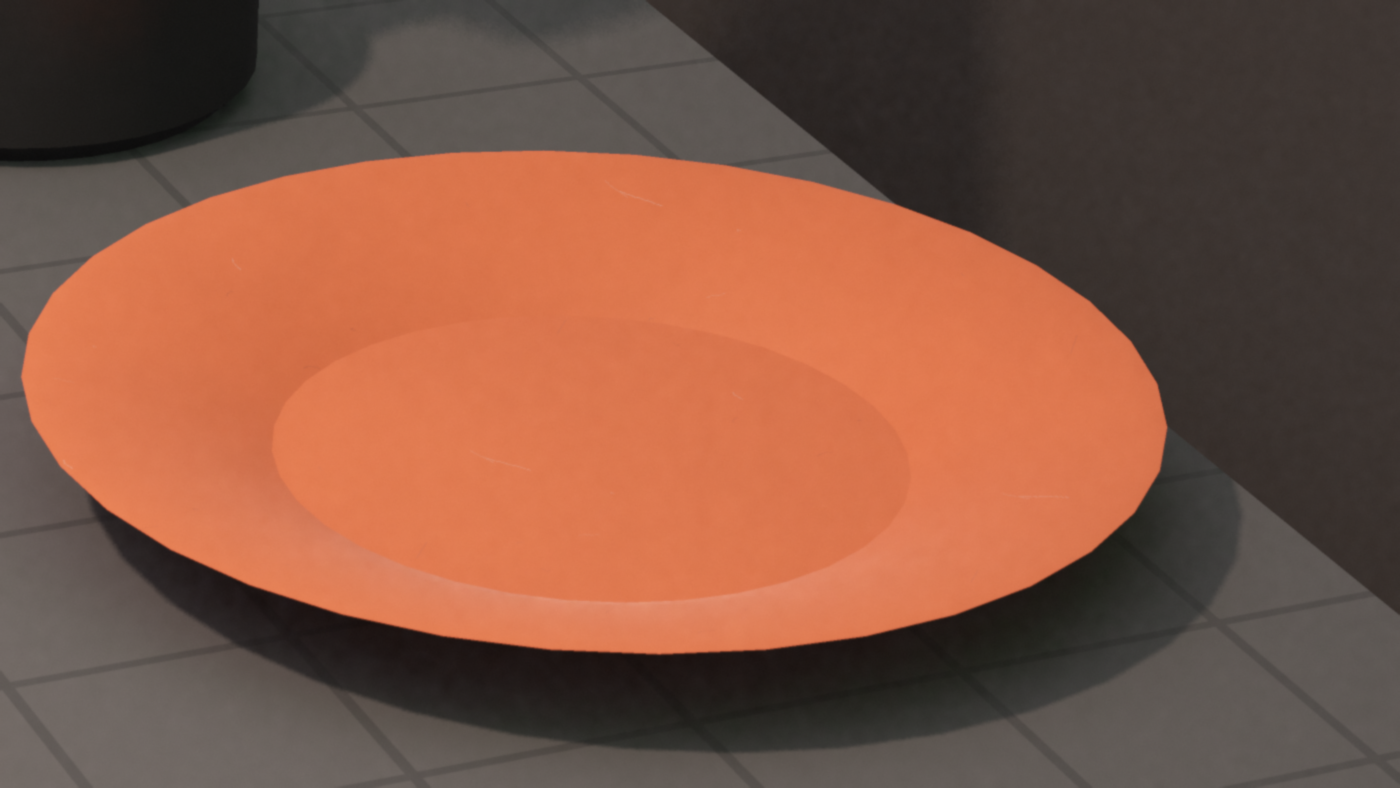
Question: How far is the plate at pixel 594,402 from me, looking through this camera in m?
Answer: 0.857 m

Question: The spot at 1293,517 and the spot at 687,363: which one is nearer to the camera?
Answer: the spot at 687,363

Question: depth from camera for the spot at 511,435
I need it in m.
Answer: 0.845 m

Question: Guess how far the spot at 819,508 is from the lens. I need it in m.
Answer: 0.830 m

Question: I'm wondering how far the plate at pixel 594,402 is from the spot at 670,637. I need it in m.
Answer: 0.093 m

Question: Estimate how far from the lens the spot at 356,502 is. I need it in m.
Answer: 0.823 m

